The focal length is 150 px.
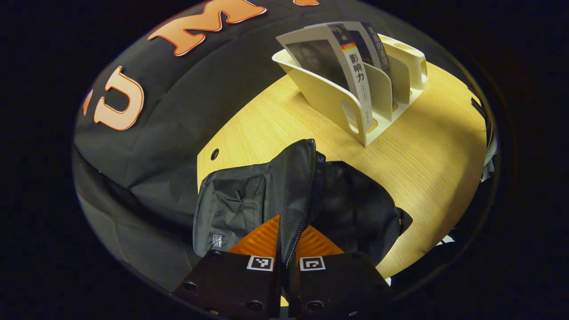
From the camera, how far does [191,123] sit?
460 millimetres

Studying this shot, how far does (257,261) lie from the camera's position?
6.2 centimetres

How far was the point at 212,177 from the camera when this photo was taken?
354mm

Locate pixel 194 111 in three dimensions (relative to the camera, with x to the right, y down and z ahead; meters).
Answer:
(-0.335, -0.216, 0.428)

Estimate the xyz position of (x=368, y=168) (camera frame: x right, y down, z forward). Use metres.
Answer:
(0.153, 0.013, 0.221)

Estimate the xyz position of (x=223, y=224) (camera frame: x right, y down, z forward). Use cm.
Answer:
(-13.9, 16.6, 28.4)

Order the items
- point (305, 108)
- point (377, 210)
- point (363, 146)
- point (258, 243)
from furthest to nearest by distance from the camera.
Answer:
point (305, 108)
point (363, 146)
point (377, 210)
point (258, 243)

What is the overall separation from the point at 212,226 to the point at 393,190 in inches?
15.73

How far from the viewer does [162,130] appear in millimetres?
400

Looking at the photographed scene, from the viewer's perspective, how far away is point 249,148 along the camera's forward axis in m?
0.386

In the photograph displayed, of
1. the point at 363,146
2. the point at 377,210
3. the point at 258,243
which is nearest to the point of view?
the point at 258,243

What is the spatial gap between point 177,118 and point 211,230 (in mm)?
458

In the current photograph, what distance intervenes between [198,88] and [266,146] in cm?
35.4

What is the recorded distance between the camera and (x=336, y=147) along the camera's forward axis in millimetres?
267

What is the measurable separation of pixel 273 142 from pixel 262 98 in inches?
9.75

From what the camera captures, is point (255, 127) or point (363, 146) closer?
point (363, 146)

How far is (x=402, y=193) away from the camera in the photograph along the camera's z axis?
0.171 m

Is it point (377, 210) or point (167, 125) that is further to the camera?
point (167, 125)

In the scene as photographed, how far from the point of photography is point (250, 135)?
40.9 centimetres

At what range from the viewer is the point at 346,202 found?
0.190m

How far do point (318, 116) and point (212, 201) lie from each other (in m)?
0.356

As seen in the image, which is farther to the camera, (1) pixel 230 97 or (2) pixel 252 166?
(1) pixel 230 97

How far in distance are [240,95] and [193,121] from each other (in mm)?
218
